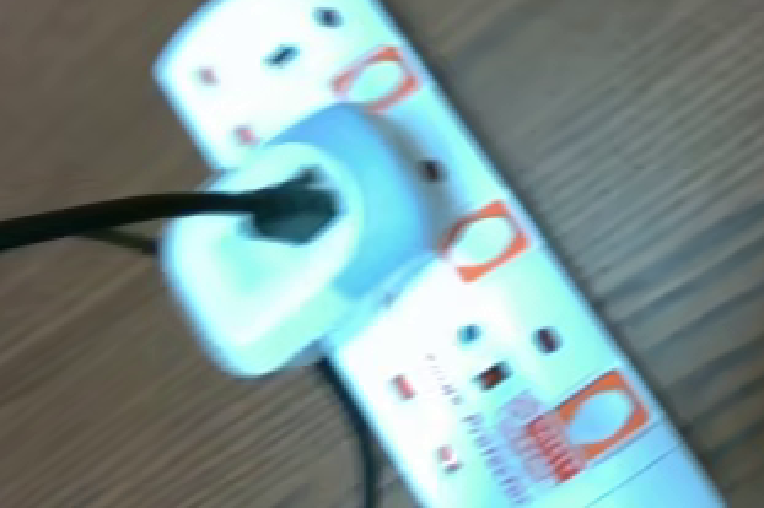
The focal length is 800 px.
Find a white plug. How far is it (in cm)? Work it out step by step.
Location: (273, 295)
Edges: (190, 320), (412, 162)
Apparent size = sqrt((412 - 190)^2 + (320 - 162)^2) = 272 px
Actual size ≈ 7.1 cm
Depth = focal length * actual size / apparent size = 800 * 7.1 / 272 = 20.9 cm
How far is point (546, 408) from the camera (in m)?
0.21
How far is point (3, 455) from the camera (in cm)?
29.1
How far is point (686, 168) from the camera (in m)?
0.23
